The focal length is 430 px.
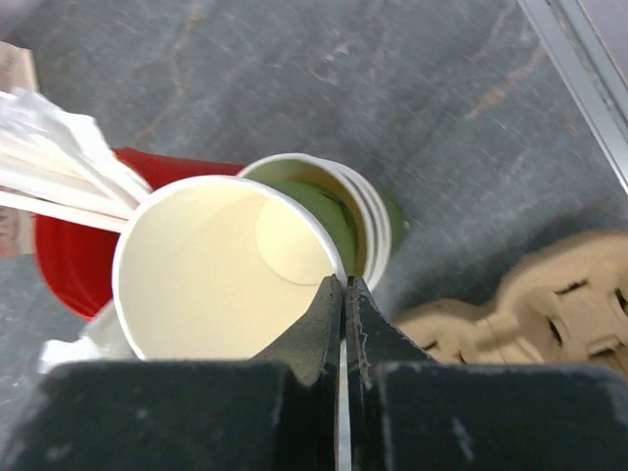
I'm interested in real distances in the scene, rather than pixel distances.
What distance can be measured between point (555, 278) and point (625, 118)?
0.139 m

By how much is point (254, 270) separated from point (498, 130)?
21.5 centimetres

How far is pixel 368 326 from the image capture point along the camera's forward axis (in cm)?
9.6

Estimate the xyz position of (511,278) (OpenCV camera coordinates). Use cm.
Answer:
(11.8, 2.5, 24.3)

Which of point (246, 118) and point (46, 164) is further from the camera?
point (246, 118)

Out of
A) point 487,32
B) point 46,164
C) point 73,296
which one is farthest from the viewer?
point 487,32

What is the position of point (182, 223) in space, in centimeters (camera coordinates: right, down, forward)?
(-5.1, -0.5, 16.9)

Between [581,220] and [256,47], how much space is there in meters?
0.296

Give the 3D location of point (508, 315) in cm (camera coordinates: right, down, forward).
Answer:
(11.6, 4.8, 24.3)

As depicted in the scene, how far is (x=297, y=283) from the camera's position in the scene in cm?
20.8

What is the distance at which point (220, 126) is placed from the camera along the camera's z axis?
0.391 meters

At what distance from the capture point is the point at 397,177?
13.17 inches

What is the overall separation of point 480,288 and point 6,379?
0.550 meters

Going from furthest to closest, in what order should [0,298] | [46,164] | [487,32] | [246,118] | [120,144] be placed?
[0,298]
[120,144]
[246,118]
[487,32]
[46,164]

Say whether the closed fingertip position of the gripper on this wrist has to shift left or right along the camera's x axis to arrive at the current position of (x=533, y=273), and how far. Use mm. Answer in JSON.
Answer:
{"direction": "right", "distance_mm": 116}

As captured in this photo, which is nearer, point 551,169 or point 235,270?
point 235,270

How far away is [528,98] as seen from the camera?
29.5 centimetres

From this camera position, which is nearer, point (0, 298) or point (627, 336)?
point (627, 336)

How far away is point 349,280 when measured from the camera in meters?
0.138

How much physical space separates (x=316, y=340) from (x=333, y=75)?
302 millimetres

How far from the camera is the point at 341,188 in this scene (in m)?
0.193

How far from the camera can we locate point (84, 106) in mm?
449

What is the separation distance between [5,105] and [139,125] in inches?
9.18

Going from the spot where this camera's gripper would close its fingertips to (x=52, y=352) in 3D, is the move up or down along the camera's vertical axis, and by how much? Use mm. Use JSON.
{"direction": "down", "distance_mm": 34}

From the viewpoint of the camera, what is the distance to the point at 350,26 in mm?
339

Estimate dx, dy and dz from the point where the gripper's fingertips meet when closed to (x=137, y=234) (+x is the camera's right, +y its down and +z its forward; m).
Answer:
(-0.073, -0.018, 0.006)

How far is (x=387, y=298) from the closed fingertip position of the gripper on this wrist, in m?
0.206
